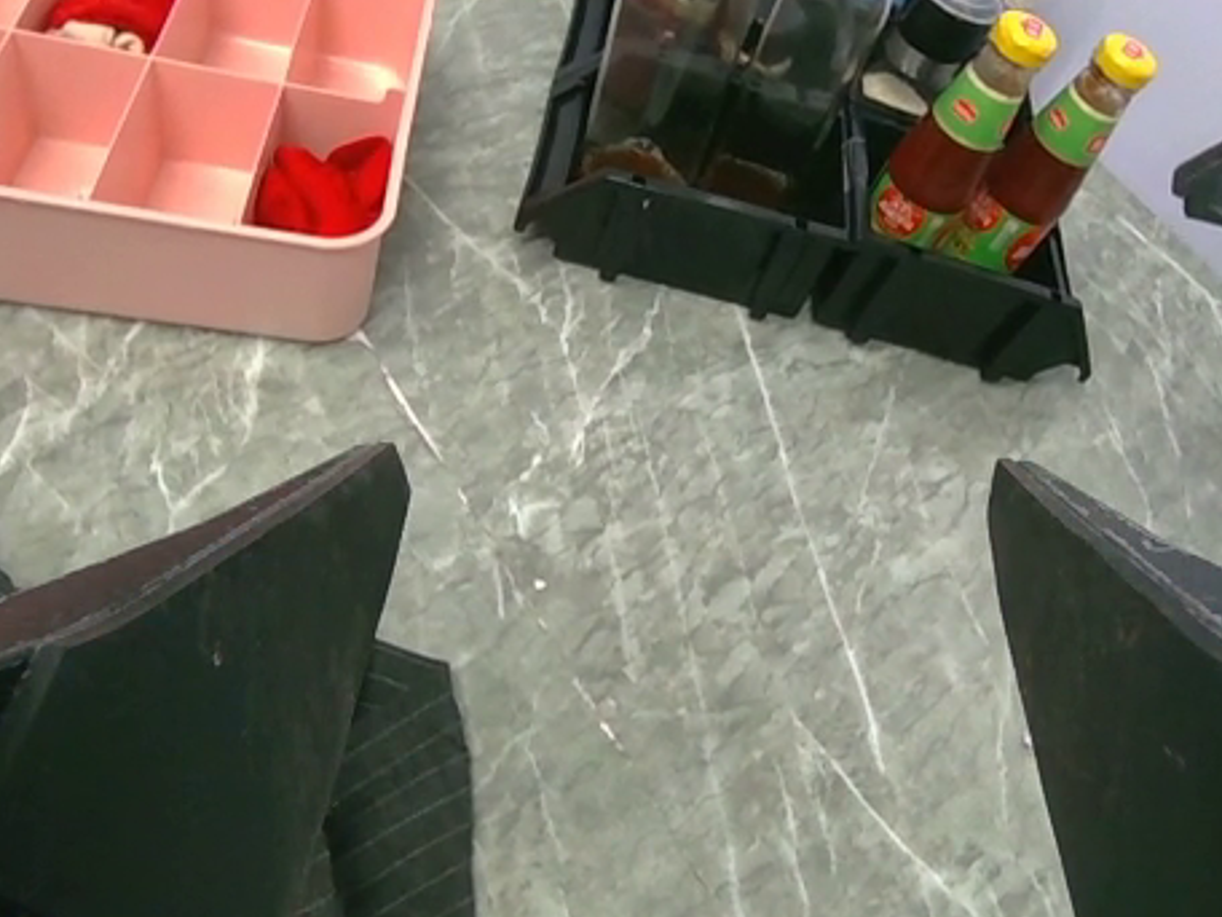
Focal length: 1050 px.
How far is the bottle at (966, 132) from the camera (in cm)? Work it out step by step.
Actual size ≈ 4.1 cm
Edges: (933, 106), (994, 154)
Size in pixels = sqrt((994 - 933)^2 + (154 - 106)^2) = 78 px
Depth = focal length * actual size / size in pixels = 1050 * 4.1 / 78 = 55.2 cm
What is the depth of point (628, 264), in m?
0.59
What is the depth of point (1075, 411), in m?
0.66
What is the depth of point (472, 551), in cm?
47.0
